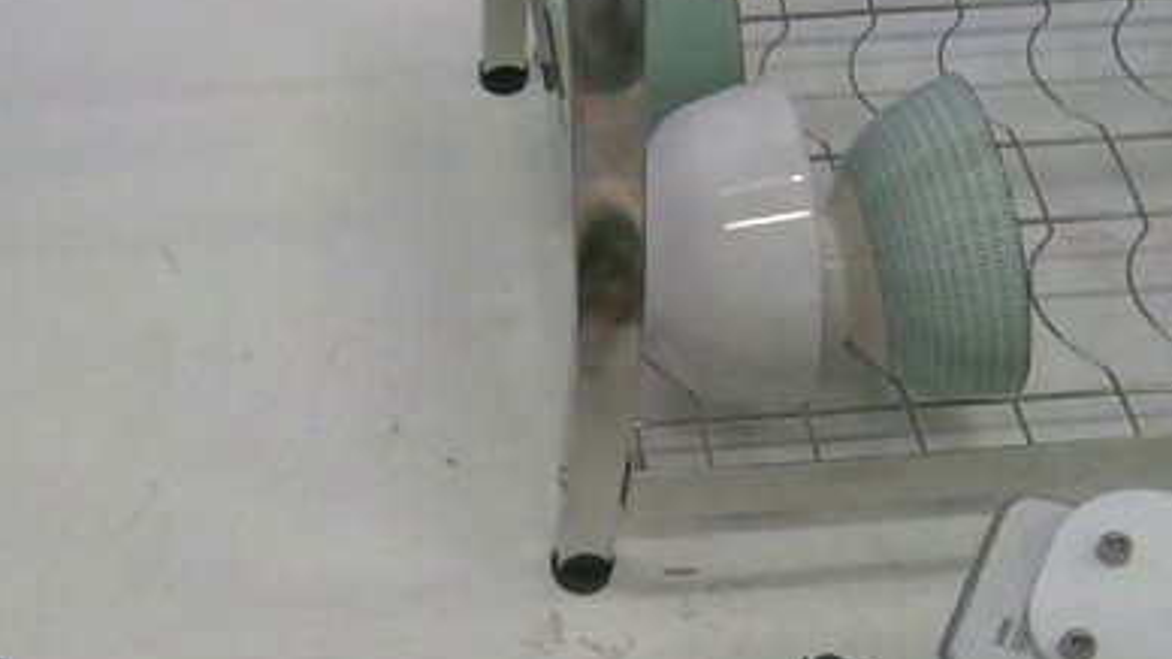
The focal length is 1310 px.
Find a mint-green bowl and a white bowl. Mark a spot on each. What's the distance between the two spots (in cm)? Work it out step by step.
Mint-green bowl: at (931, 243), depth ≈ 40.7 cm
White bowl: at (738, 243), depth ≈ 40.0 cm
Difference in the image plane ≈ 6.2 cm
Depth difference = 40.7 − 40.0 = 0.7 cm
Distance = √(difference in the image plane² + depth difference²) = √(6.2² + 0.7²) = 6.2 cm
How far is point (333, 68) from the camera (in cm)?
62.1
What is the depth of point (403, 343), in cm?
53.9
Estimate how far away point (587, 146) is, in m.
0.34
